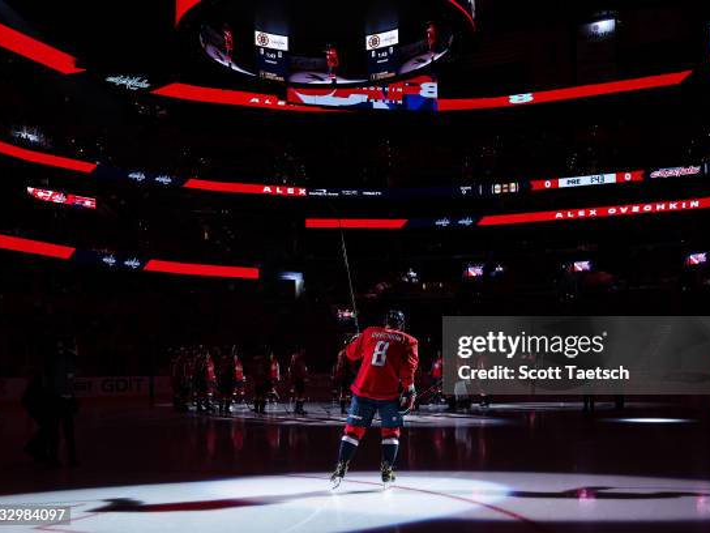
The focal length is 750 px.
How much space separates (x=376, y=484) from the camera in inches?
324

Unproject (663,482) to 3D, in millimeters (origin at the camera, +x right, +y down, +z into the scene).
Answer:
(3377, 2363, 8158)

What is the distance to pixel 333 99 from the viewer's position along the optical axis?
38.6 metres

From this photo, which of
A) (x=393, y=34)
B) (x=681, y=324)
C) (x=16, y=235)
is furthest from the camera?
(x=16, y=235)

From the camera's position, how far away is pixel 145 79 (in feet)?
115

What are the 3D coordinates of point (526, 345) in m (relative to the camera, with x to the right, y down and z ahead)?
(6.25, 2.87, 27.25)

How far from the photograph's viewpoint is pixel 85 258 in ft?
119

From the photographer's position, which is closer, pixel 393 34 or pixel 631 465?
pixel 631 465

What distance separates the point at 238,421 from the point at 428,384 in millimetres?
12742

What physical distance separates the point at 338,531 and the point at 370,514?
768 mm

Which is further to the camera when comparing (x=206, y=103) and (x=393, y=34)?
(x=206, y=103)

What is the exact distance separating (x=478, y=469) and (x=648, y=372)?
1802cm

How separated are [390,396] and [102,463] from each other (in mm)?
4704

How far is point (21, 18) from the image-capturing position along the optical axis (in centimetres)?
3581

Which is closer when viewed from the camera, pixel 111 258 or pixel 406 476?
pixel 406 476

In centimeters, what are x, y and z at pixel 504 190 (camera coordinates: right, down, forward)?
(868, -443, 4348)

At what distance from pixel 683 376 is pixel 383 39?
15392mm

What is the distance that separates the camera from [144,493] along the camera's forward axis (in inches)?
304

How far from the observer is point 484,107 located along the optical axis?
45.6 m

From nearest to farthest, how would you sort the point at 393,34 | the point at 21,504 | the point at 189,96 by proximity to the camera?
1. the point at 21,504
2. the point at 393,34
3. the point at 189,96

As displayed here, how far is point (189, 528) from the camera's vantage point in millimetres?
5852

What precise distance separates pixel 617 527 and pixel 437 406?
17.9 meters

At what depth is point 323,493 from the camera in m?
7.61
